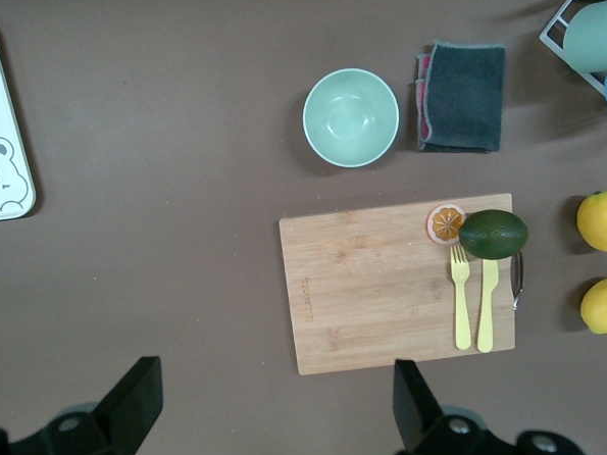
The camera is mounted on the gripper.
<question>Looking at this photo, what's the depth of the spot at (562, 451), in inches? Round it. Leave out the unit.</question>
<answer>4</answer>
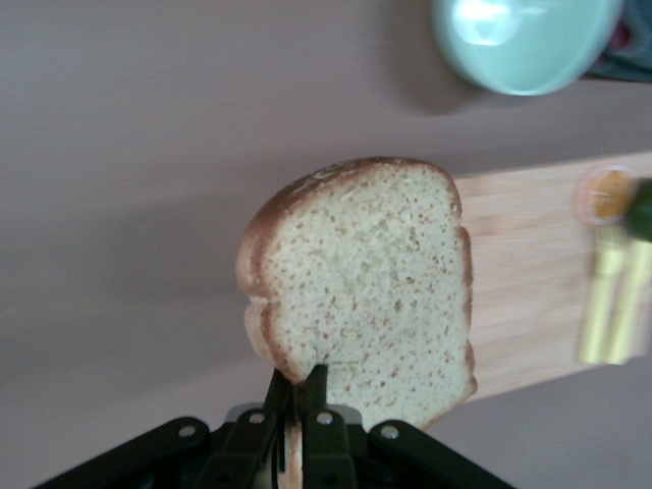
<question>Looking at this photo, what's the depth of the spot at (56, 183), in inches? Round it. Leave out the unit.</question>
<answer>11</answer>
